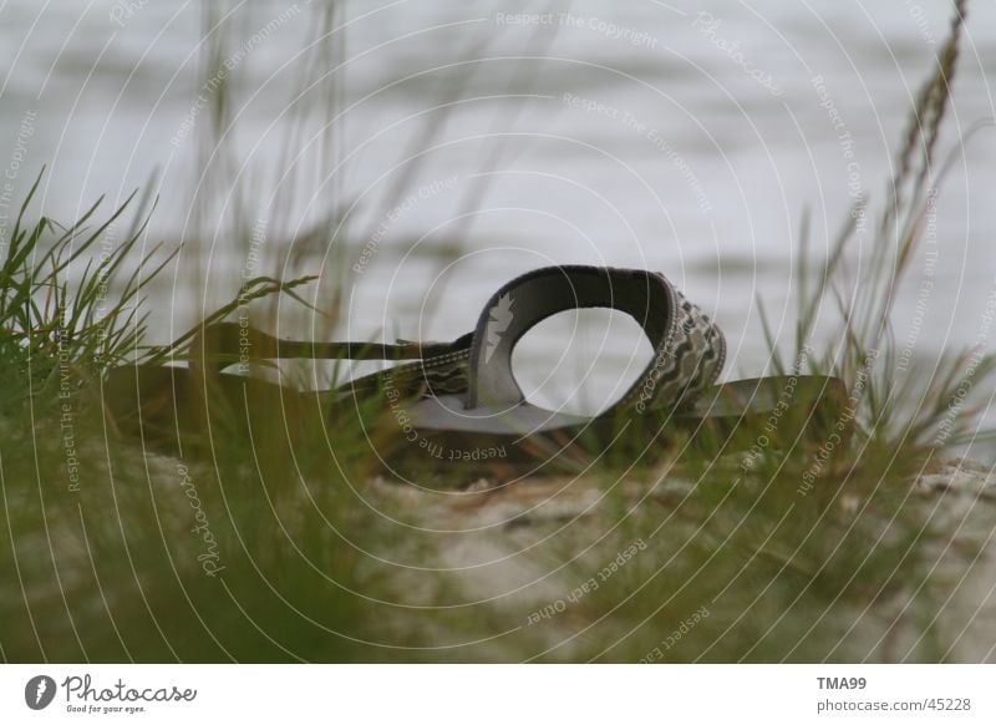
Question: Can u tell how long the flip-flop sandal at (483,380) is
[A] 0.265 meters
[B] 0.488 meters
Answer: [A] 0.265 meters

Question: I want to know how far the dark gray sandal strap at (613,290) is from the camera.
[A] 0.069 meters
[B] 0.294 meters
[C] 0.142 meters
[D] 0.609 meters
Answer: [D] 0.609 meters

